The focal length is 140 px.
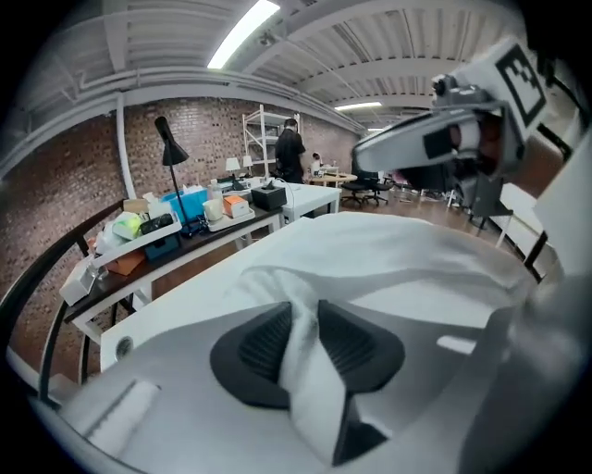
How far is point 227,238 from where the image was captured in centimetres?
58.6

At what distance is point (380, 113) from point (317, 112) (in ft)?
7.692

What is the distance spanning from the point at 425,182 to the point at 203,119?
10.003 feet

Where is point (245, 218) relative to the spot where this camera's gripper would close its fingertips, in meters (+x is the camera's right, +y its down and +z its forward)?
(-0.262, -0.126, 0.518)

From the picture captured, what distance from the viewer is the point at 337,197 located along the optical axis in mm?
1123

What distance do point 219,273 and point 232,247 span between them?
1.682 metres

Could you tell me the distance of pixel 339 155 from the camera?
495.2 centimetres

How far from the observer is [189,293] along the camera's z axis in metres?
0.262

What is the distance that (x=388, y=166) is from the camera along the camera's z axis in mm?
97

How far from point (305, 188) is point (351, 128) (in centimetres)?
578.7

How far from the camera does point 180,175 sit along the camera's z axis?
1.789 meters

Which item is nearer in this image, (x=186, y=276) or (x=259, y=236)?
(x=186, y=276)

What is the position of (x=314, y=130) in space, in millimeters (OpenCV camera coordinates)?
(446, -3093, 3665)

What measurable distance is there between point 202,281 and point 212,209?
41.8cm

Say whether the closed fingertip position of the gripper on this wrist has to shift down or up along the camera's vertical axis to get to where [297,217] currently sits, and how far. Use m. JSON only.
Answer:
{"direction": "up", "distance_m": 0.149}

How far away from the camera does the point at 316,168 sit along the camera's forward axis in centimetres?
190.7

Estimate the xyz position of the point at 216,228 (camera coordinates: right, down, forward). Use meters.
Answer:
(-0.358, -0.023, 0.553)

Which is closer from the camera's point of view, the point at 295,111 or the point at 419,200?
the point at 295,111

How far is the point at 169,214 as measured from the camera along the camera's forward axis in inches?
17.62

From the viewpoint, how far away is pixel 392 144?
3.31 inches

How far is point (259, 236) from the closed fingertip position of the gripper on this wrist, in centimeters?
200.5

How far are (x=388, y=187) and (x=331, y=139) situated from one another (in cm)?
292.0

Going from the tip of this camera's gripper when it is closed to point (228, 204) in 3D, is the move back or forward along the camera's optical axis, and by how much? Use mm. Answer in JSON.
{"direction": "forward", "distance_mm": 535}

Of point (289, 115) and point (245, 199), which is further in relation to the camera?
point (289, 115)

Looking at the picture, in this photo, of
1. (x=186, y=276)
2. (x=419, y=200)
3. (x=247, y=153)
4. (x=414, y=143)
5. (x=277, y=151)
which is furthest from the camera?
(x=419, y=200)

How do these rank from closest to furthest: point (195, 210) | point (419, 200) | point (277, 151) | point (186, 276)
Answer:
point (195, 210)
point (186, 276)
point (277, 151)
point (419, 200)

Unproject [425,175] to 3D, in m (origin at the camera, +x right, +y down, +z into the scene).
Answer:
(0.130, -0.061, 0.111)
